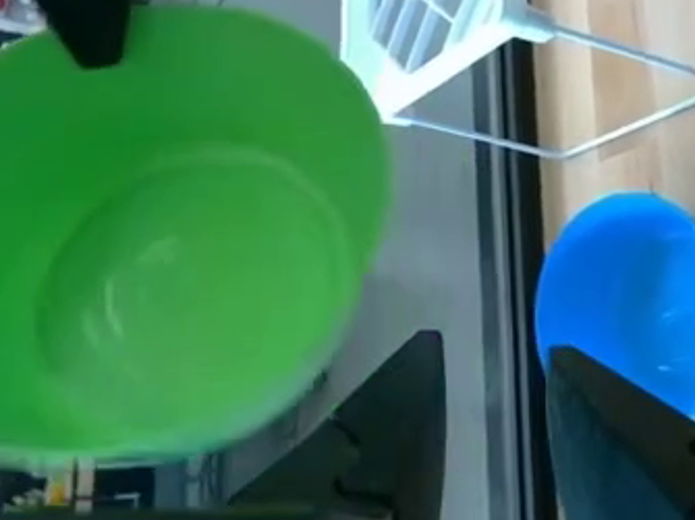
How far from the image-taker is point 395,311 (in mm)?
2283

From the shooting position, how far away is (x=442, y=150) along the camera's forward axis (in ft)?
6.811

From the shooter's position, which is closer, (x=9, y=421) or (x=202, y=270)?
(x=9, y=421)

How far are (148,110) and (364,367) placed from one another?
2.312 m

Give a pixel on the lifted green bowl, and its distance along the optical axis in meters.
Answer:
(110, 241), 0.201 meters

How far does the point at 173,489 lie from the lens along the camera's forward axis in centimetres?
280.8

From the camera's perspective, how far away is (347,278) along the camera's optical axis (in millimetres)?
174

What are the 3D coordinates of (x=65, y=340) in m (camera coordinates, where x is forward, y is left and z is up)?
(0.192, 0.075, -0.022)

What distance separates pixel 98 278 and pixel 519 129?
0.315 metres

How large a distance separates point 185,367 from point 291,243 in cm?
4.3

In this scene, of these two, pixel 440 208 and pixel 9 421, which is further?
pixel 440 208

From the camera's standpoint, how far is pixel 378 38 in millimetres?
349

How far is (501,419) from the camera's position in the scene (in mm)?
436

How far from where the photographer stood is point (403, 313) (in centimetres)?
223.6

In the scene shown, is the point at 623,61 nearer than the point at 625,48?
No

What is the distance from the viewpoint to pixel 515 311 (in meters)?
0.427

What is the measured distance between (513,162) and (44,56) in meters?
0.317

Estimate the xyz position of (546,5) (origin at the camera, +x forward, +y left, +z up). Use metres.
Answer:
(0.444, -0.136, 0.175)
